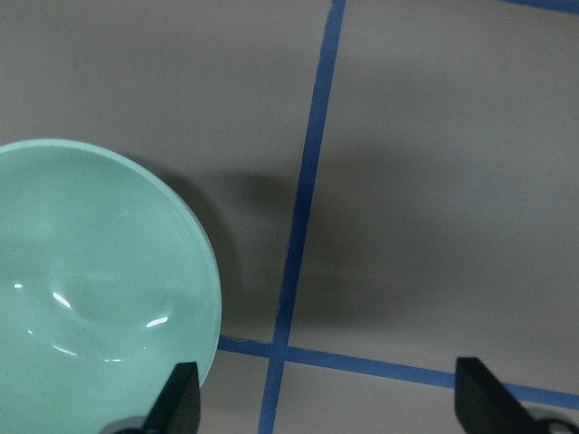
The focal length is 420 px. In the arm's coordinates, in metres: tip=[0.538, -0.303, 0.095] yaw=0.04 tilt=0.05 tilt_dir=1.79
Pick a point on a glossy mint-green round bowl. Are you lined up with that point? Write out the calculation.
Glossy mint-green round bowl: pixel (111, 296)
Where the gripper would land: (315, 303)
Gap right in the picture ≈ -0.122 m
Gap up in the picture ≈ 0.009 m
Picture right, in the arm's axes = (cos(yaw), sin(yaw)) = (cos(0.04), sin(0.04)) = (0.999, 0.040)
Picture up, in the arm's axes = (-sin(yaw), cos(yaw)) = (-0.040, 0.999)
Move = gap right * picture right + gap up * picture up = -0.122 * (0.999, 0.040) + 0.009 * (-0.040, 0.999) = (-0.122, 0.004) m
New position = tip + move = (0.538, -0.303) + (-0.122, 0.004) = (0.416, -0.299) m
Distance to move = sqrt((-0.122)^2 + 0.004^2) = 0.122 m
Lined up (within 0.02 m)? 0.122 >= 0.02, so no
